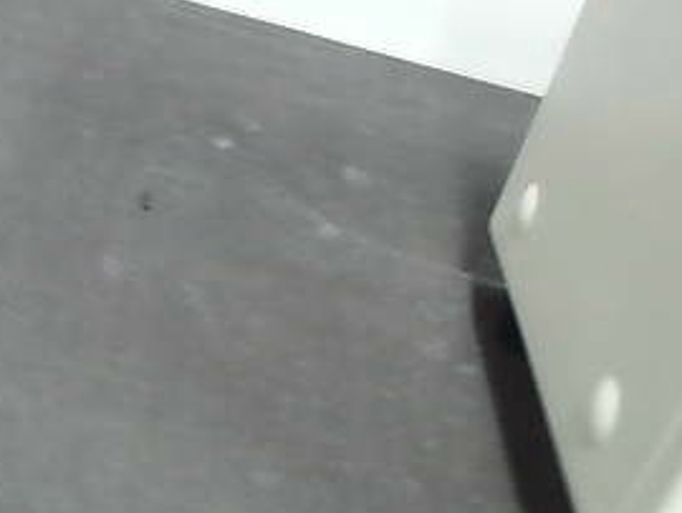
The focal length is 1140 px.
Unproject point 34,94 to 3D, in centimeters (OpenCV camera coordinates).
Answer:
(-13.8, -7.3, 51.8)

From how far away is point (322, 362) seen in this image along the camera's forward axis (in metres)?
0.39

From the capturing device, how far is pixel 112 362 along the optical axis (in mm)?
356

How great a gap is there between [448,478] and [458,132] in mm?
317

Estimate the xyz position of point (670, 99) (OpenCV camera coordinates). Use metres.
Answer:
(0.089, -0.042, 0.323)

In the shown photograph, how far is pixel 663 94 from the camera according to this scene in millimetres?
327

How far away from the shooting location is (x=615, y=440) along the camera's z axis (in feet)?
0.98

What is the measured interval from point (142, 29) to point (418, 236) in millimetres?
223

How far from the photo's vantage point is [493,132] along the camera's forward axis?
0.66 m

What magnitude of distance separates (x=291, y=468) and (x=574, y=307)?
0.10m

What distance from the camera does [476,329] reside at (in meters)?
0.45

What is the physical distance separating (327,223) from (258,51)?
200mm

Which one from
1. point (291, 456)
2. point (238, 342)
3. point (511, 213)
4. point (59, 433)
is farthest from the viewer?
point (511, 213)

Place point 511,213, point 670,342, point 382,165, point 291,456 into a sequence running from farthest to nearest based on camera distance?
point 382,165
point 511,213
point 291,456
point 670,342

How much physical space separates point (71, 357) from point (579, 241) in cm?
16.1

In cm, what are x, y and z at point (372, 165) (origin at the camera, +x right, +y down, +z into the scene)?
(1.5, -4.4, 56.3)

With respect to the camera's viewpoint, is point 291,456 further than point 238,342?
No

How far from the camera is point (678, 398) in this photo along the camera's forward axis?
0.898 feet

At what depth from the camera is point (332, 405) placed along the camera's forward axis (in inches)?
14.65

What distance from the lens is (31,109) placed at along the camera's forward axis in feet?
1.64

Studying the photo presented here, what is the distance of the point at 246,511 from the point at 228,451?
26 mm

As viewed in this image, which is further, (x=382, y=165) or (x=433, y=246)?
(x=382, y=165)

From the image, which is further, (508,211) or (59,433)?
(508,211)
